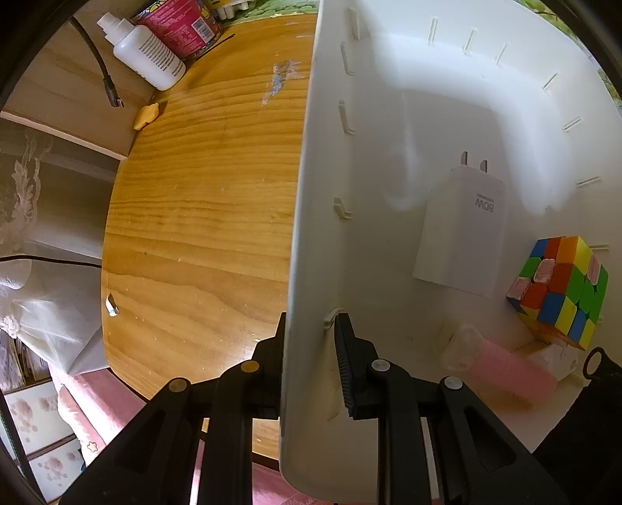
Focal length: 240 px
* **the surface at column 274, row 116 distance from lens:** 148 mm
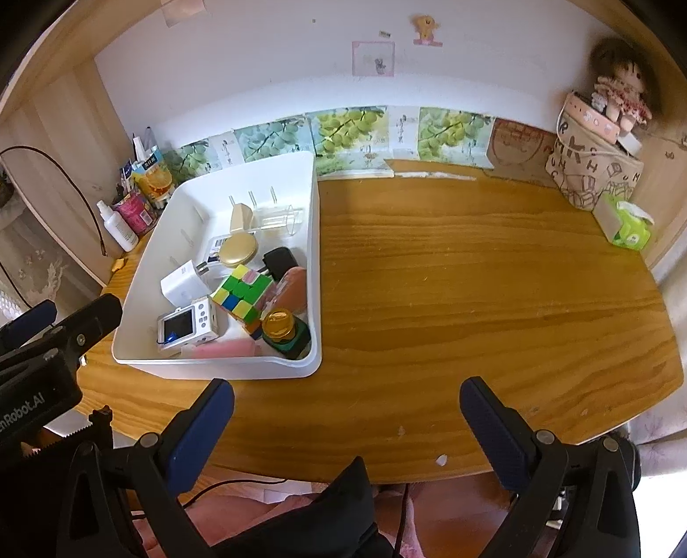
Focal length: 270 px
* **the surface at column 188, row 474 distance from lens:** 60 mm
